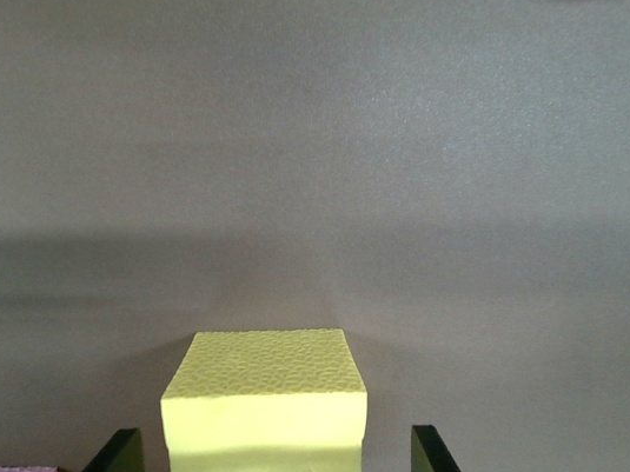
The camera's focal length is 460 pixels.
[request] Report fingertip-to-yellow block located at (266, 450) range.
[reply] 3.6cm
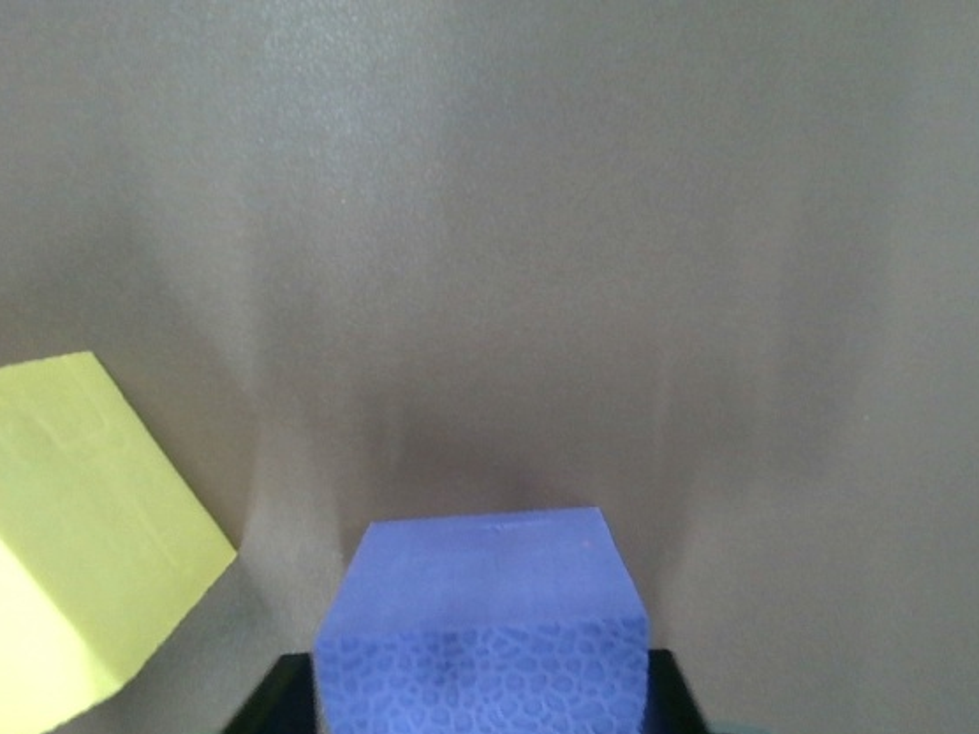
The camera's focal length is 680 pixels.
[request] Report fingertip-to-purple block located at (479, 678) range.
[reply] 4.8cm
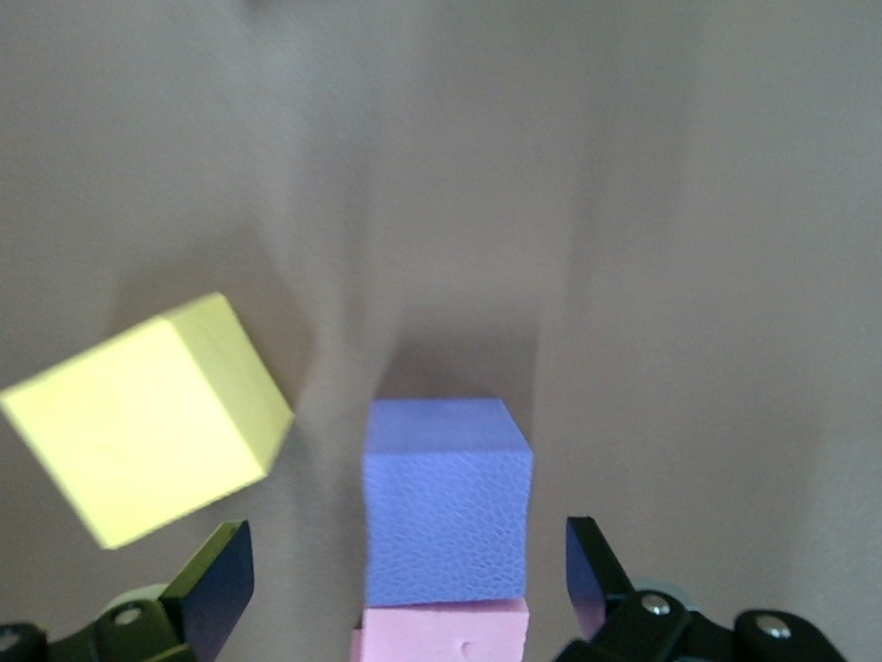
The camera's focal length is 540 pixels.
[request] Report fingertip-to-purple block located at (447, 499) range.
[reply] 2.7cm
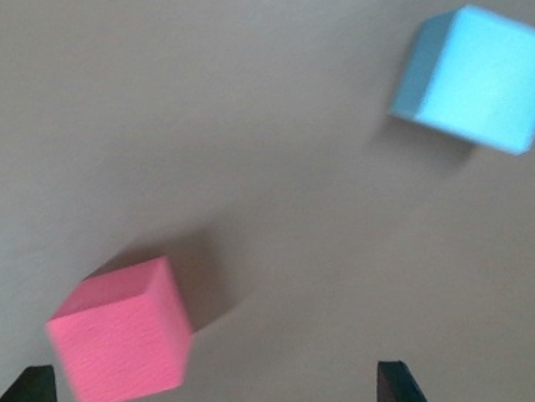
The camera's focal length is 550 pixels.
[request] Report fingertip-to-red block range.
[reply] 15.6cm
